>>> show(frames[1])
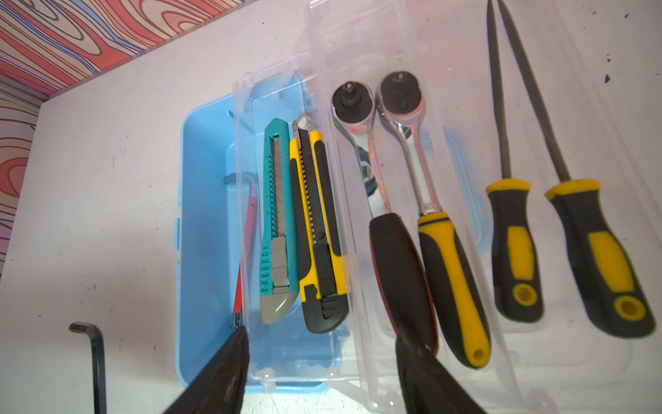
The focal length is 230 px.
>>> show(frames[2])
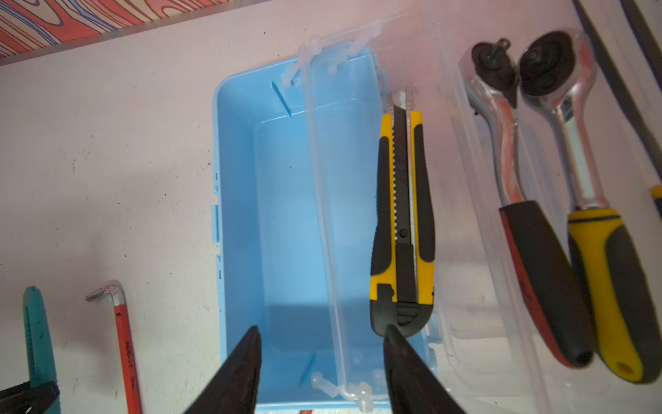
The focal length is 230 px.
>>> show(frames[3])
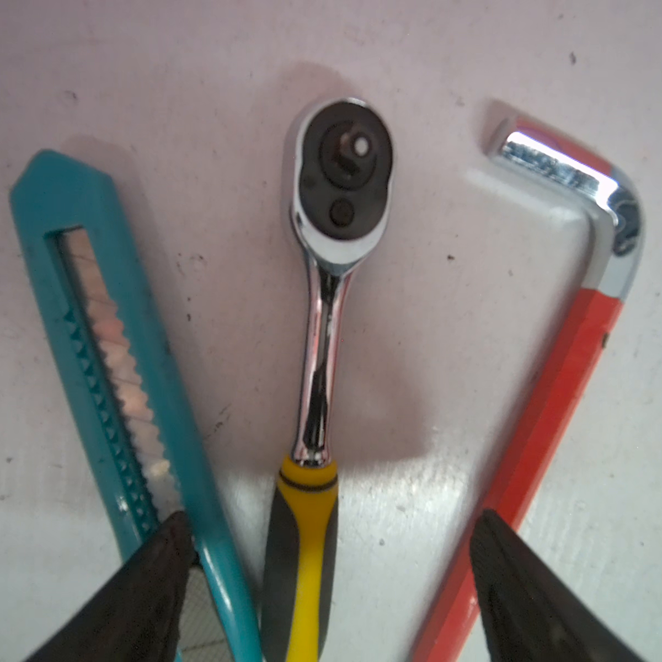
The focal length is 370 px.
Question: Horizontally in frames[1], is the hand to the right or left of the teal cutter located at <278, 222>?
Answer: right

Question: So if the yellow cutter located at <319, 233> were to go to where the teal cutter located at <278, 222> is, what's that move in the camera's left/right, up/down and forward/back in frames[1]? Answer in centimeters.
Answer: 3.4 left / 0.6 up / 2.0 forward

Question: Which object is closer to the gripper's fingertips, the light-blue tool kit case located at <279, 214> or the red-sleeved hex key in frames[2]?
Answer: light-blue tool kit case

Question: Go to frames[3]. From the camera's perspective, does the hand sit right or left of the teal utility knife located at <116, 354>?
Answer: right

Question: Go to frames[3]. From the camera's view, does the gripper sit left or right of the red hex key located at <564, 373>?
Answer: left

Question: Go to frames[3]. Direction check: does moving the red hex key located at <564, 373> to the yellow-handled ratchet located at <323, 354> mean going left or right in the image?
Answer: left

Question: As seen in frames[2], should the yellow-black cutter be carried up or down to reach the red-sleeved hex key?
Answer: down

